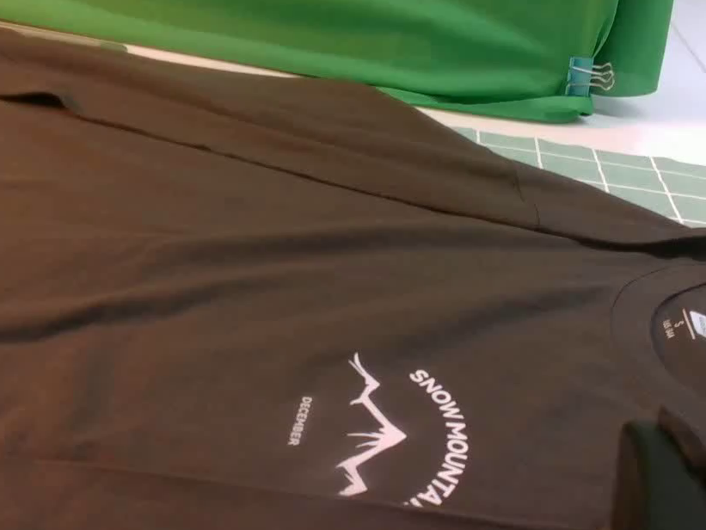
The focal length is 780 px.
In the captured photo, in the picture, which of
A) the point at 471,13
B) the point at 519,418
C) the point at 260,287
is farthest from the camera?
the point at 471,13

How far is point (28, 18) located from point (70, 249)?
34.0 centimetres

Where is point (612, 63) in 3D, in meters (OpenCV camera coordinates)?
(0.223, -0.174, 0.655)

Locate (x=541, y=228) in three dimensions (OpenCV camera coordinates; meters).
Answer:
(0.122, -0.024, 0.497)

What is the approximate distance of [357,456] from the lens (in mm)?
327

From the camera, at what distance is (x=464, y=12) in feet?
2.091

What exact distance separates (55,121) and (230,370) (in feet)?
0.893

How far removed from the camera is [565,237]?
1.617 feet

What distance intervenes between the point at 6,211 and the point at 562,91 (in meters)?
0.434

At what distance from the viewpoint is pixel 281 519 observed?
0.980 ft

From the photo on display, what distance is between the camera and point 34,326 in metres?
0.377

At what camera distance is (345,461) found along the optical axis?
12.75 inches

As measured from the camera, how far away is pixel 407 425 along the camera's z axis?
344 millimetres

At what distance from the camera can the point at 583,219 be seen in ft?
1.667

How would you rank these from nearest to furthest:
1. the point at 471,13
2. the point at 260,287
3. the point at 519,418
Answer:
the point at 519,418 → the point at 260,287 → the point at 471,13

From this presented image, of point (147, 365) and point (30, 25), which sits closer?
point (147, 365)

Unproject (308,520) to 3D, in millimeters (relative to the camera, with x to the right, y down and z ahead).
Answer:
(-17, 97, 299)

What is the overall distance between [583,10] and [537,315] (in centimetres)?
31.4

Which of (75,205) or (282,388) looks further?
(75,205)

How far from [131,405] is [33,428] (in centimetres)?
3.6

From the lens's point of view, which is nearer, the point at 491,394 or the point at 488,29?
the point at 491,394

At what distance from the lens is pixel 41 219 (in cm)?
45.4

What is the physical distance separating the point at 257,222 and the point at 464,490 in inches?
8.67
